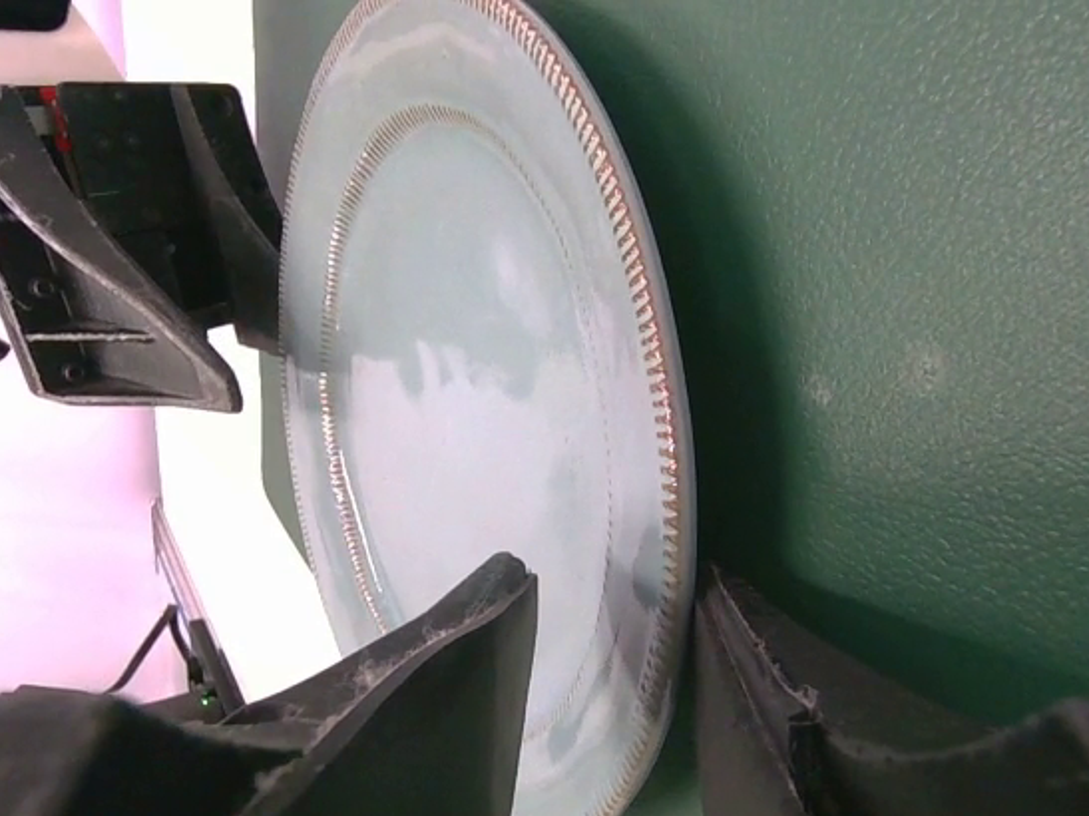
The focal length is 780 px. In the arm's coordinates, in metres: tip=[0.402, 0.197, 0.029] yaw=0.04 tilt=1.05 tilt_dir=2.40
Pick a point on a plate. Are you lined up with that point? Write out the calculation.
Plate: pixel (484, 389)
Spot straight below the gripper: (617, 568)
Gap right in the image ≈ -0.065 m
Gap up in the image ≈ 0.029 m
Image right, in the arm's axes = (cos(yaw), sin(yaw)) = (cos(0.04), sin(0.04)) = (0.999, 0.040)
Image up, in the arm's axes = (-sin(yaw), cos(yaw)) = (-0.040, 0.999)
Move = gap right · image right + gap up · image up = -0.065 · (0.999, 0.040) + 0.029 · (-0.040, 0.999) = (-0.066, 0.026) m
Target = tip + move = (0.402, 0.197) + (-0.066, 0.026) = (0.336, 0.223) m
Length of the move = √((-0.066)² + 0.026²) = 0.071 m
Lined up (within 0.02 m)? 0.071 ≥ 0.02, so no
